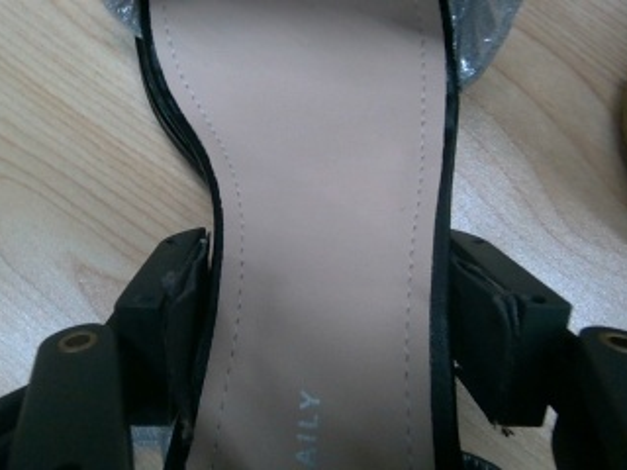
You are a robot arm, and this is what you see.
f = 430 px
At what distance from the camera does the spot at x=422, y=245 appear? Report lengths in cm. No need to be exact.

8 centimeters

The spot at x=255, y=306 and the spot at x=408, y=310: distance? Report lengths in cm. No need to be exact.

3 centimeters

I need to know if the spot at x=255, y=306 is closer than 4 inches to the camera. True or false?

True

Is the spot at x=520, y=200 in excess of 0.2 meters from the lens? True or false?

False

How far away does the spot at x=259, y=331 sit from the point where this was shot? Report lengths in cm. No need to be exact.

8 centimeters

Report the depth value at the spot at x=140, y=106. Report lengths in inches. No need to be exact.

5 inches

